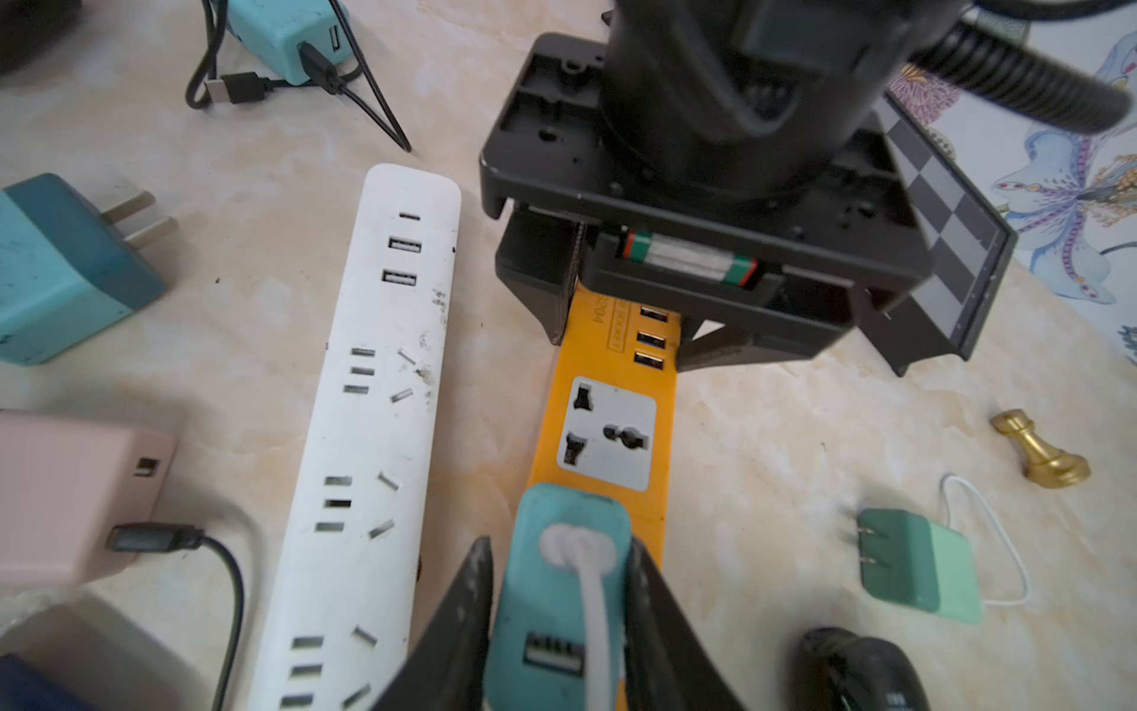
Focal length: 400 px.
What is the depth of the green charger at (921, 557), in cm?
19.1
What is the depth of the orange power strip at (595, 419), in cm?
16.3
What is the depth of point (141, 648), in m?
0.121
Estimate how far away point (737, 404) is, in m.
0.222
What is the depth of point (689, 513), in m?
0.192
